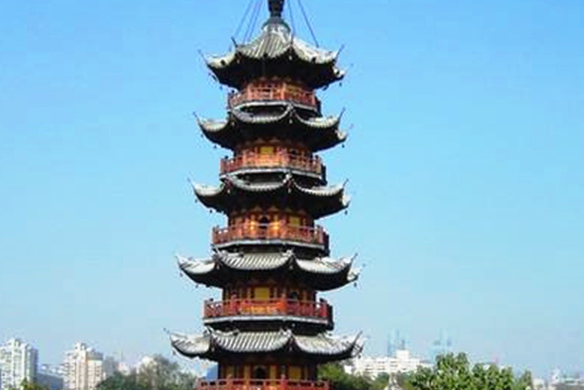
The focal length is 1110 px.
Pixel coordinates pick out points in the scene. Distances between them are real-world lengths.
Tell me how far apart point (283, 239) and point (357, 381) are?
2312 centimetres

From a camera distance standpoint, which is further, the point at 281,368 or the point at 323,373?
the point at 323,373

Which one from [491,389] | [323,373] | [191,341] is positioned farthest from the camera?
[323,373]

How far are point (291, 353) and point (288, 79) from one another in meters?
10.7

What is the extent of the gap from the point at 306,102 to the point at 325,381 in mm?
10611

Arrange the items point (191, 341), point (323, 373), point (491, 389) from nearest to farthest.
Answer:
point (491, 389) → point (191, 341) → point (323, 373)

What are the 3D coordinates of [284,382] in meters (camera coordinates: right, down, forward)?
(-0.29, 6.62, 39.15)

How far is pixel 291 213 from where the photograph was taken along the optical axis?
42.2 meters

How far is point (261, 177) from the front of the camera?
42.1 m

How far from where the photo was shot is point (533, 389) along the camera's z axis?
3727 centimetres

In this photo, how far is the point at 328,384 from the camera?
40648 mm

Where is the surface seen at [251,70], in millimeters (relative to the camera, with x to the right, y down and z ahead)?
(-1566, -4761, 43365)

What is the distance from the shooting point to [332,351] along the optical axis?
39822 millimetres

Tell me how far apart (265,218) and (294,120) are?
3.83 meters

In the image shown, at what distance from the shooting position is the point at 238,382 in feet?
130

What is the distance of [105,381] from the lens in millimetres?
42432

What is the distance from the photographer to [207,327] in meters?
41.5

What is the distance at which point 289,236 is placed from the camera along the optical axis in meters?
41.3

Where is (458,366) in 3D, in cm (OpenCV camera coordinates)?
(537, 550, 3548)

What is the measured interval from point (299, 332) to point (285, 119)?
313 inches

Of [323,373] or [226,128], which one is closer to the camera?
[226,128]

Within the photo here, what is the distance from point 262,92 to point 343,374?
2760 centimetres
